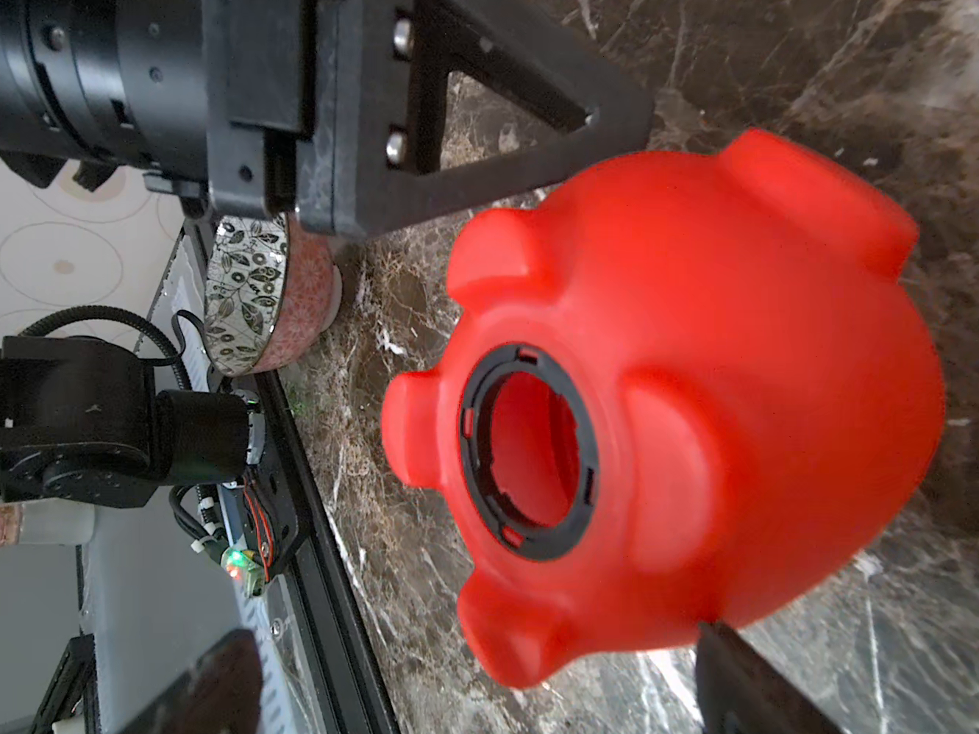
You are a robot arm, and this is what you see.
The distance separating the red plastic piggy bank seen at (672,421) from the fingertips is 2 in.
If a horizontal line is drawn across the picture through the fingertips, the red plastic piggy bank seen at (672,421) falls above it.
